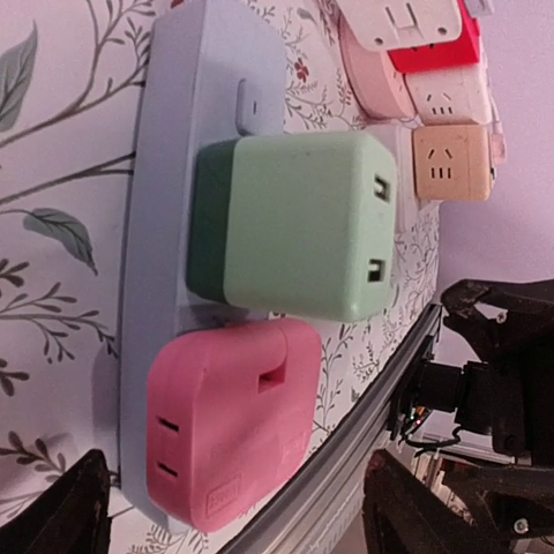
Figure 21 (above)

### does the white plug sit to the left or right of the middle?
right

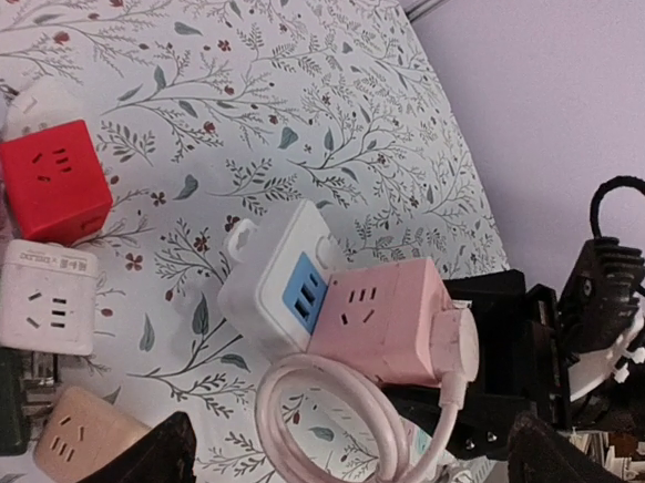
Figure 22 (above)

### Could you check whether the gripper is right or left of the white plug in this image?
right

